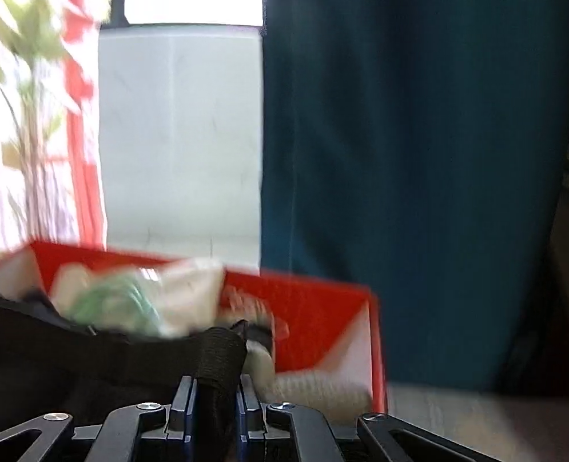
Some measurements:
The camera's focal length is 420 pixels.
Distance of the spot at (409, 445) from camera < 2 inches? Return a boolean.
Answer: false
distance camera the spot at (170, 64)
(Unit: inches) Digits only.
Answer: 70.1
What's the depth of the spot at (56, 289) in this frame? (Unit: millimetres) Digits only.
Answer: 337
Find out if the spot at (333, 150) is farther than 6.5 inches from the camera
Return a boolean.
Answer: true
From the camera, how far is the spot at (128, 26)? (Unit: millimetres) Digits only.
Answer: 1755
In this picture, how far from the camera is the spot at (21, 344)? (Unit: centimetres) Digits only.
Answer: 14.8
